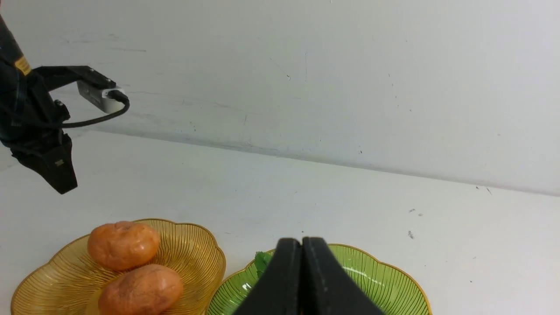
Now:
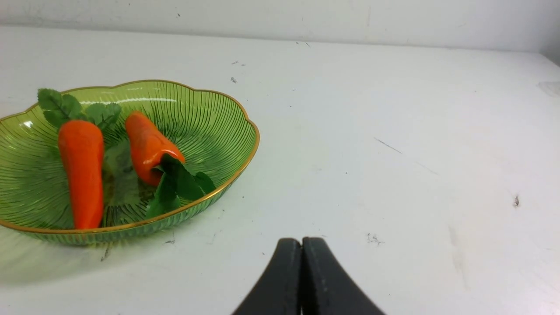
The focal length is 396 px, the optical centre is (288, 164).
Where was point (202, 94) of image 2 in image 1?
[385, 268]
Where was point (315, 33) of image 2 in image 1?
[498, 179]
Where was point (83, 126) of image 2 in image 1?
hidden
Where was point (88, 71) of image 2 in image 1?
[285, 209]
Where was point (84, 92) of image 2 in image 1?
hidden
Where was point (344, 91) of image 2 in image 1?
[532, 268]
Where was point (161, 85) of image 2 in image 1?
[349, 251]
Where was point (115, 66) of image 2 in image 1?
[306, 205]
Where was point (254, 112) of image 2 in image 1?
[432, 283]
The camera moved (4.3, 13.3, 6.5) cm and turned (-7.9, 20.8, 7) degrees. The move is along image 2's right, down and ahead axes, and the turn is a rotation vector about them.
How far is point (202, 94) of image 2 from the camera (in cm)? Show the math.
Match in image 1: (385, 268)
Lens distortion: small
With the camera's turn undone = (385, 268) rotated by (7.9, -20.8, -7) degrees = (247, 206)
Parallax in y = 206 - 94 = 112 px
Pixels from centre = 206 - 164 = 42 px
Depth = (focal length · move down - pixels from centre · move ahead) / parallax = (396 · 13.3 - 42 · 6.5) / 112 = (5266.8 - 273) / 112 = 4993.8 / 112 = 44.6 cm
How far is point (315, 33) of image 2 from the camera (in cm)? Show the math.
Match in image 1: (498, 179)
Lens distortion: small
With the camera's turn undone = (498, 179) rotated by (7.9, -20.8, -7) degrees = (336, 110)
Parallax in y = 110 - 33 = 77 px
Pixels from centre = 110 - 164 = -54 px
Depth = (focal length · move down - pixels from centre · move ahead) / parallax = (396 · 13.3 - (-54) · 6.5) / 77 = (5266.8 - (-351)) / 77 = 5617.8 / 77 = 73.0 cm
